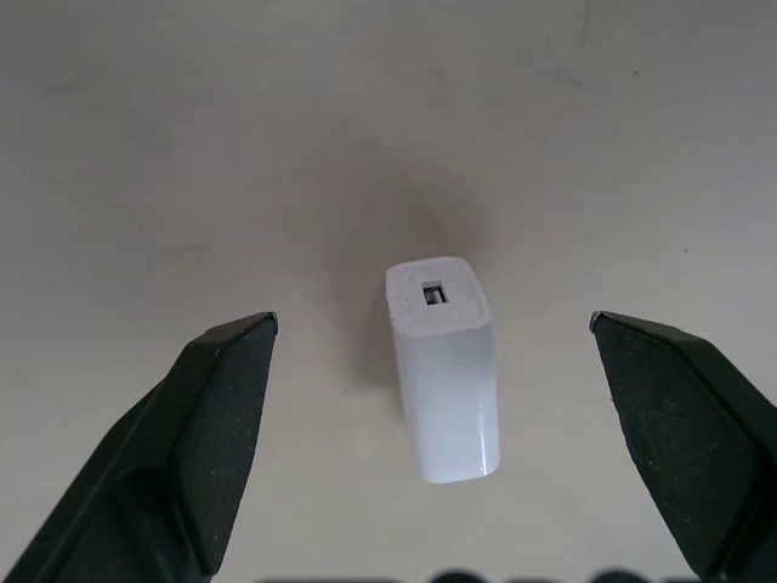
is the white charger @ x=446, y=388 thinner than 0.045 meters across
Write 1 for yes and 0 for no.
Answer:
1
